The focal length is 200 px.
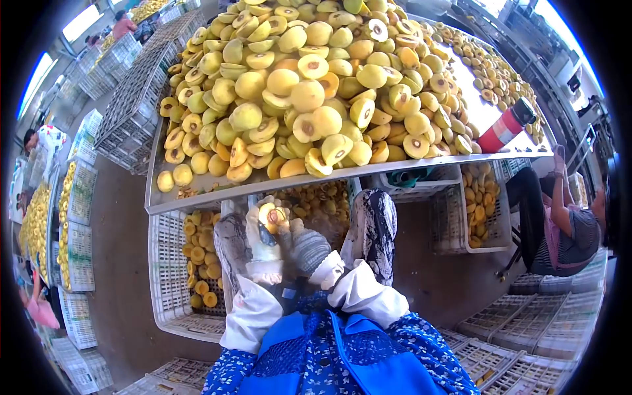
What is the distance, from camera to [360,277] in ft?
1.107

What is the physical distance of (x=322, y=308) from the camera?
1.282ft

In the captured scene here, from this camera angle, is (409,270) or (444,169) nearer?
(444,169)

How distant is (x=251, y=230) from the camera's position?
0.353 m

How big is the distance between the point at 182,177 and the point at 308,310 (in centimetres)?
46.1

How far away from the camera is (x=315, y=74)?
352mm

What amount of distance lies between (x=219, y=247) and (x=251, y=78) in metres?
0.412

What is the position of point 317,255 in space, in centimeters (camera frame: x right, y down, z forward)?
(0.7, 9.2, 35.7)

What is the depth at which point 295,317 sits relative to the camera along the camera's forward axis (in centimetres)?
28.4

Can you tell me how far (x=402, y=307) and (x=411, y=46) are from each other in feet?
2.069

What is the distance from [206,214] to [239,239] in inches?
17.96

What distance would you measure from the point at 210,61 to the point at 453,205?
0.955 m

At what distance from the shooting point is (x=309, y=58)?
1.133 feet

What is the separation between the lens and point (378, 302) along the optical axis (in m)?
0.314

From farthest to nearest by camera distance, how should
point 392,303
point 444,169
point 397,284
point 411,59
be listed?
point 397,284
point 444,169
point 411,59
point 392,303

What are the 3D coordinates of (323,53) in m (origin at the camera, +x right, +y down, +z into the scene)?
(0.020, -0.332, 0.352)

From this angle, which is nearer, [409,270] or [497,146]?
[497,146]

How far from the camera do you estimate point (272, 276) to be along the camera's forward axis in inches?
13.39

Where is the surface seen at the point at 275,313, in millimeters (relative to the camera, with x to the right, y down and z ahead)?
(-71, 202, 331)

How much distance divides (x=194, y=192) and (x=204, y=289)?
0.515 m

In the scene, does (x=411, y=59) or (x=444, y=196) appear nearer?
(x=411, y=59)

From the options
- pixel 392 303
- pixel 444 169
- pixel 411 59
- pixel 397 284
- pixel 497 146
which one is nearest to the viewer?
pixel 392 303

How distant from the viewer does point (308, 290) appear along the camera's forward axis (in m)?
0.494
